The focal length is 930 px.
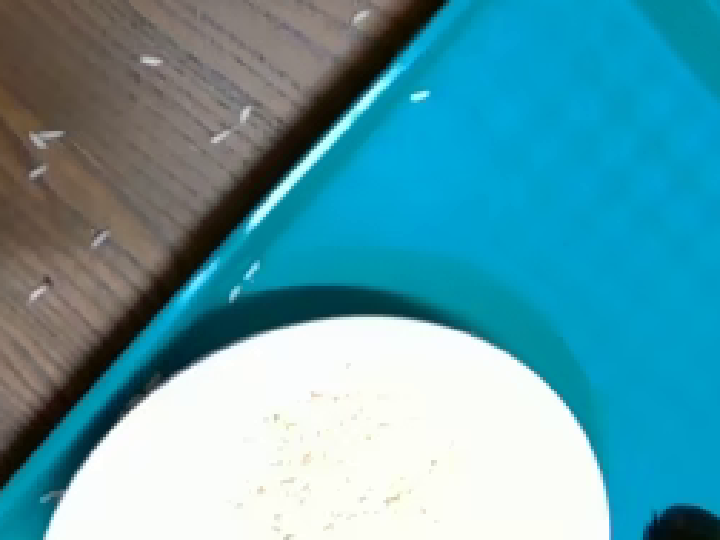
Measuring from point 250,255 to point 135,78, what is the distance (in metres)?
0.061

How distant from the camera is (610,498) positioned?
0.349 metres

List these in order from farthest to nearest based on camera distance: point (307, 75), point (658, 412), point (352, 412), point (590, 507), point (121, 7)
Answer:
point (658, 412)
point (590, 507)
point (352, 412)
point (307, 75)
point (121, 7)

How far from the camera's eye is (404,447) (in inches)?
11.86

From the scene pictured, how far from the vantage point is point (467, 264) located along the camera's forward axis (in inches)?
11.90

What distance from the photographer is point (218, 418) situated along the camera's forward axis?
267 millimetres

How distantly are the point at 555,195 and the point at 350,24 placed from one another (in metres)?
0.088

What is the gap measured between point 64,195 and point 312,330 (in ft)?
0.269

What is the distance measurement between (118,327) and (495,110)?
0.131 meters

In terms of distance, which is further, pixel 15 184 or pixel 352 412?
pixel 352 412

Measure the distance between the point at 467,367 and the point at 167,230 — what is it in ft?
0.330

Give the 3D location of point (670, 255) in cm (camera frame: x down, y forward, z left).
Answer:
(-0.5, 32.8, -10.0)

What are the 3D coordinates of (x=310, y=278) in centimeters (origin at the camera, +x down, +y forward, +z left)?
(0.2, 28.4, 1.6)

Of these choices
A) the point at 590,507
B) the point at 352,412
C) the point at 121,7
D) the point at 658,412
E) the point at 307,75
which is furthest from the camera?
the point at 658,412

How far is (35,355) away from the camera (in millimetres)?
263

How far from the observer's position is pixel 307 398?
0.282m

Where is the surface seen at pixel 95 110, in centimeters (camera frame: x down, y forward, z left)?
(-4.4, 24.9, 7.4)

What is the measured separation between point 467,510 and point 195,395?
103 mm

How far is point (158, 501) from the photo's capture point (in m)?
0.269

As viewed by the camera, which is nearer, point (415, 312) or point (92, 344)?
point (92, 344)

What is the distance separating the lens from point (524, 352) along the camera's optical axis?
1.046 feet

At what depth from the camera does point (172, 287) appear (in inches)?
10.70

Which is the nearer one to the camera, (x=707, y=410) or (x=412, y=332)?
(x=412, y=332)
